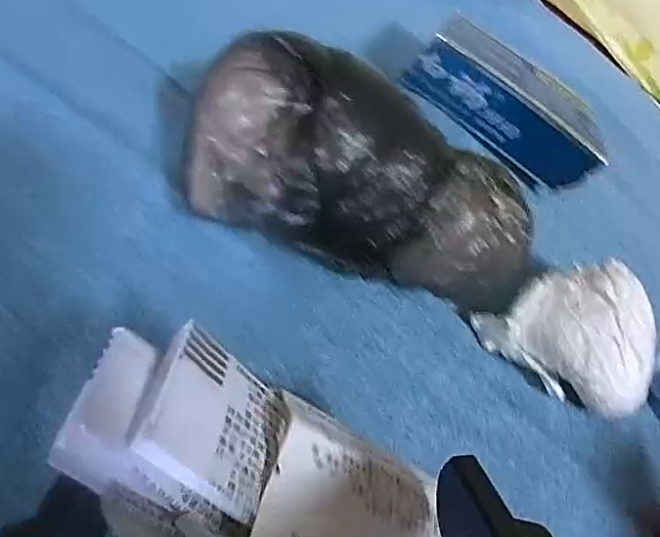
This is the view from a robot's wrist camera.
Which one is farther, camera-wise: the spot at pixel (244, 94) or the spot at pixel (165, 377)? Reply in plain English.

Between the spot at pixel (244, 94) and the spot at pixel (165, 377), the more distant from the lens is the spot at pixel (244, 94).

Tell me which of the spot at pixel (487, 269) and the spot at pixel (349, 120) is more distant from the lens. Reply in plain English.

Checking the spot at pixel (487, 269) against the spot at pixel (349, 120), the farther from the camera turns out to be the spot at pixel (487, 269).

How far does the spot at pixel (173, 206) lie from the point of view of this shot? Reply in plain English.

The spot at pixel (173, 206) is at a depth of 0.166 m.

0.12 m: is the spot at pixel (117, 412) farther than that from the camera?

nope

What's the distance to the spot at pixel (393, 119) from the camera position? Reply in plain English.

The depth of the spot at pixel (393, 119) is 0.161 m.

Please estimate how far the spot at pixel (117, 412) lies from the spot at pixel (165, 377). Reply in plain English.

In the real scene, the spot at pixel (117, 412) and the spot at pixel (165, 377) are separated by 0.011 m, point to point.

